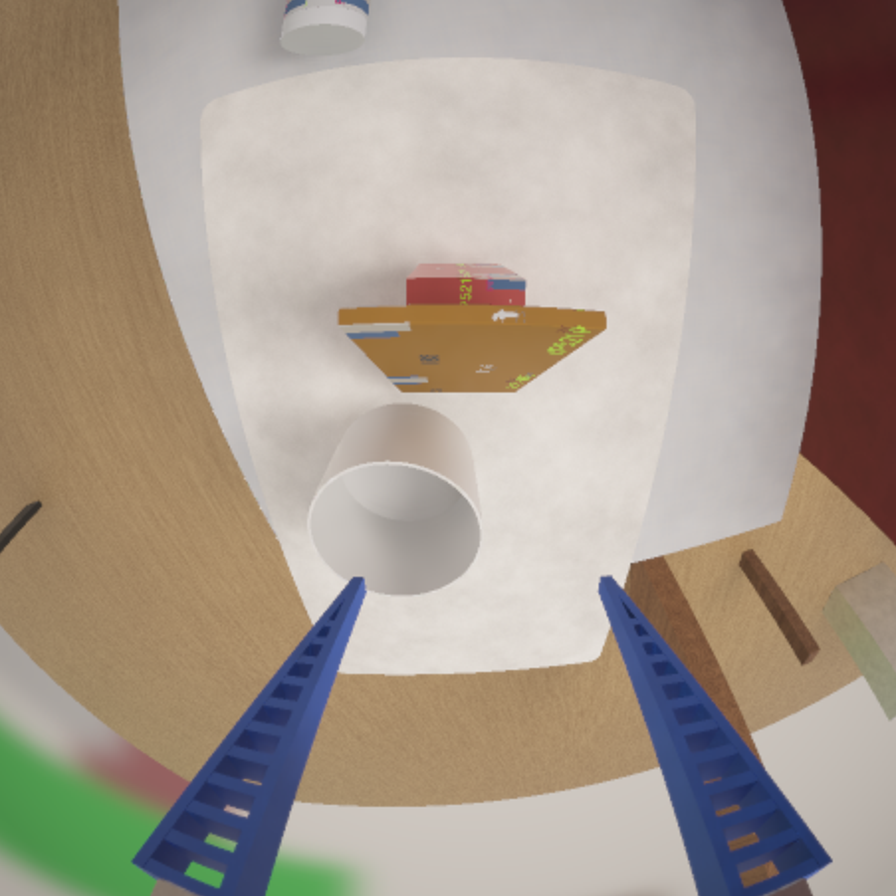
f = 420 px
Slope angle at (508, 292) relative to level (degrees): 0
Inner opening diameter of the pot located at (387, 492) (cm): 11.9
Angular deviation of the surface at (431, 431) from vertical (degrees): 1
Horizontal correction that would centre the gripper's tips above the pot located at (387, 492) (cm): 11.0
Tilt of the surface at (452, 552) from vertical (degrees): 1
